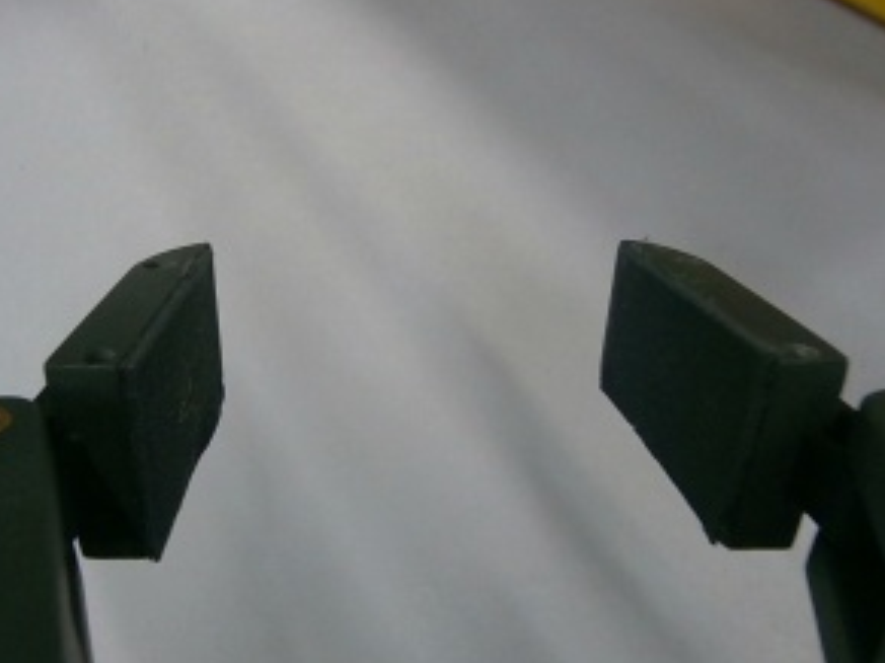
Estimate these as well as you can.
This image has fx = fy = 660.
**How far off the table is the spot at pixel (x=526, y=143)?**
0.0 in

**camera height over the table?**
6.2 in

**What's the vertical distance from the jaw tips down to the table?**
2.1 in

